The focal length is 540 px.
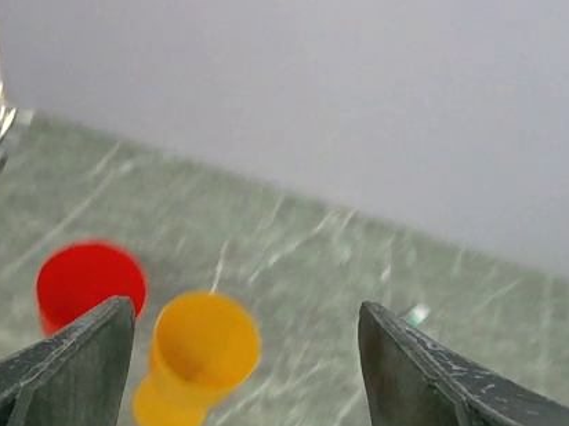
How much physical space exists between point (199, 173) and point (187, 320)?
31.2cm

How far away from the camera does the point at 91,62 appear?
0.62 meters

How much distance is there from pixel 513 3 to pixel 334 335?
0.39 meters

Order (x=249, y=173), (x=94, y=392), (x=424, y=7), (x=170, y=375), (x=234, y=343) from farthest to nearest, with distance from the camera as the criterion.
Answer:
(x=249, y=173) > (x=424, y=7) > (x=234, y=343) > (x=170, y=375) > (x=94, y=392)

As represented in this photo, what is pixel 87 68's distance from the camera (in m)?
0.63

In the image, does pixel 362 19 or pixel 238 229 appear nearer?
pixel 362 19

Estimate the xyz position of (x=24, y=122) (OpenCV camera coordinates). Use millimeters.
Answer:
(-332, -116, 674)

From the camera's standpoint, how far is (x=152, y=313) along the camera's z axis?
0.58 m

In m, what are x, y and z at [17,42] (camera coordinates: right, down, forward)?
(-0.308, -0.197, 0.612)

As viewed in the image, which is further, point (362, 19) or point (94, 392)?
point (362, 19)

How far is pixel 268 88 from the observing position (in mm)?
630

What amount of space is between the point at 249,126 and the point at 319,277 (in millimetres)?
210

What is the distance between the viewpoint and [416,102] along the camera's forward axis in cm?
62.2

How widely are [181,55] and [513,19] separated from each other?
33.8 cm

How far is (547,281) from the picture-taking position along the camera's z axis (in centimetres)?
83.0

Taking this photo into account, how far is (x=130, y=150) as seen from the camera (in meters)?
0.70

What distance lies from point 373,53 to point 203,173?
0.891ft

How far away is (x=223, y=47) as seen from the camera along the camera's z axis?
1.944 ft

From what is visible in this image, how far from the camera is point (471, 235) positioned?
790mm

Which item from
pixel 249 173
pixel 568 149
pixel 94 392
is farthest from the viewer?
pixel 249 173

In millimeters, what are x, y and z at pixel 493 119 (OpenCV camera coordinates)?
(234, -105, 628)

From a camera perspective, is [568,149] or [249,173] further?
[249,173]

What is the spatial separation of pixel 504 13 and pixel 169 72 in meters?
0.35
